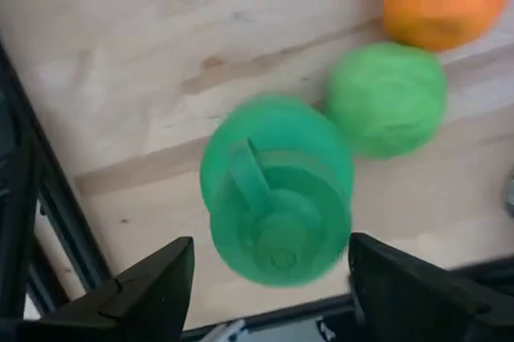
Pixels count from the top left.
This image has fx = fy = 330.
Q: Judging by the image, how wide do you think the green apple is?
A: About 7 cm across.
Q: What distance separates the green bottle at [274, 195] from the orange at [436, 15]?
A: It comes to 17 cm.
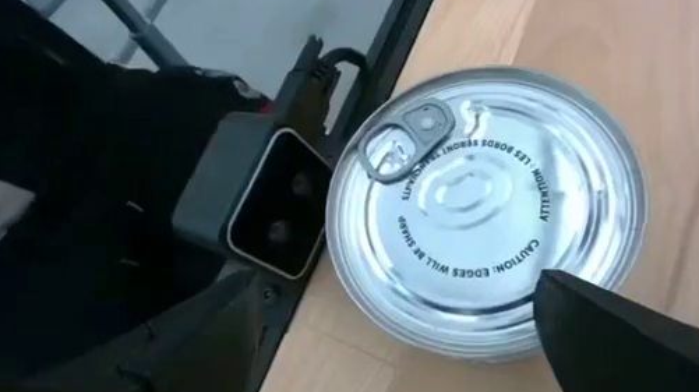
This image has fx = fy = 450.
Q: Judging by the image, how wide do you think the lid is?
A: About 8 cm across.
